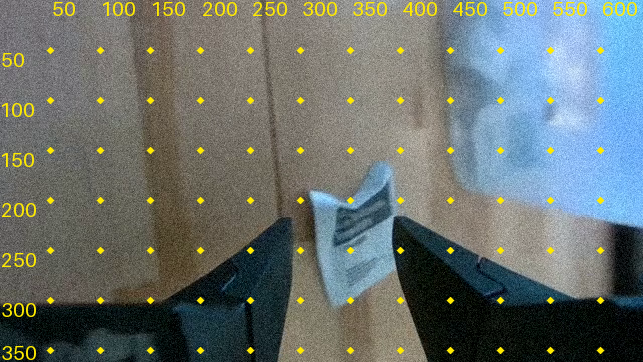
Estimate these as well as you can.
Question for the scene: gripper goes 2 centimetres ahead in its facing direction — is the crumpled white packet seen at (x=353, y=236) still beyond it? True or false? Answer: True
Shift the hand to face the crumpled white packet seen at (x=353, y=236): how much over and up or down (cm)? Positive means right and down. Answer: +0.4, +1.9
